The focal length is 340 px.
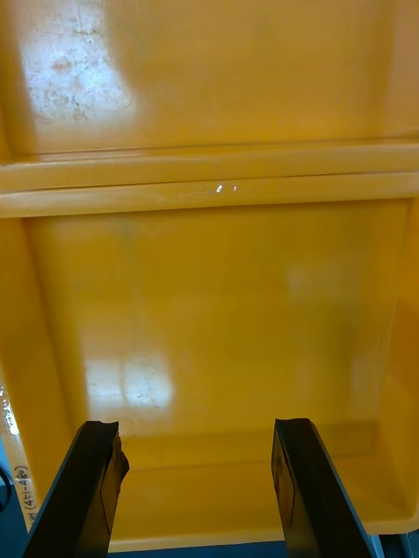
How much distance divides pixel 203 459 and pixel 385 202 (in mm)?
293

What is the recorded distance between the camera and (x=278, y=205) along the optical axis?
26.4 cm

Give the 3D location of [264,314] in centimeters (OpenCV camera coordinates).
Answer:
(5.5, 3.7, 29.4)

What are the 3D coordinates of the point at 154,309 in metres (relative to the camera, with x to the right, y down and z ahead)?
(-0.039, 0.032, 0.289)

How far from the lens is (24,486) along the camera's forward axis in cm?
27.2

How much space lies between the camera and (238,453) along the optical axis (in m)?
0.343

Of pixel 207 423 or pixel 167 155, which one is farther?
pixel 207 423

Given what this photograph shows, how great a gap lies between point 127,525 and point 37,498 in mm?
84

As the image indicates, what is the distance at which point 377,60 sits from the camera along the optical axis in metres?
0.235

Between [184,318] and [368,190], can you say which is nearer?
[368,190]

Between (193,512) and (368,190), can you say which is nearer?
(368,190)

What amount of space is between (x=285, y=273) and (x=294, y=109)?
0.124 m

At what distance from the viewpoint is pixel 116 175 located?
0.635ft

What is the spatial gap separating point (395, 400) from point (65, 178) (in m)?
0.326

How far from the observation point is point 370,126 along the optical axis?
0.815ft

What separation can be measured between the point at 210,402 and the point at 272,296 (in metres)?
0.119

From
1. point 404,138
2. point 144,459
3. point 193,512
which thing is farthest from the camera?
point 144,459

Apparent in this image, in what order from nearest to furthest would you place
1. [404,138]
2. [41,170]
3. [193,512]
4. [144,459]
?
[41,170], [404,138], [193,512], [144,459]

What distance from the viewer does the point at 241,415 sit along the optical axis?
1.077 feet

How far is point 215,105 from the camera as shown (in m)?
0.241

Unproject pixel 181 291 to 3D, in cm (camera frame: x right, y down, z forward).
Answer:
(-1.7, 1.7, 28.4)

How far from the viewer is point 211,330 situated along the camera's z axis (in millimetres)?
297

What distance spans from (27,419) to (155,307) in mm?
132
